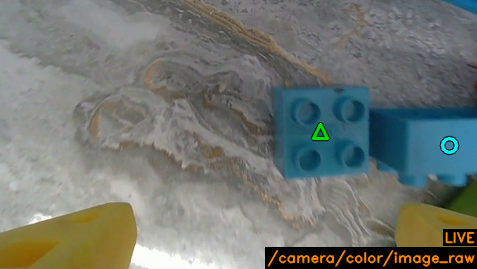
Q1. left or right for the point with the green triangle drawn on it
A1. Right.

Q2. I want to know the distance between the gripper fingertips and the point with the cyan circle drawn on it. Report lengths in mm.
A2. Around 68 mm.

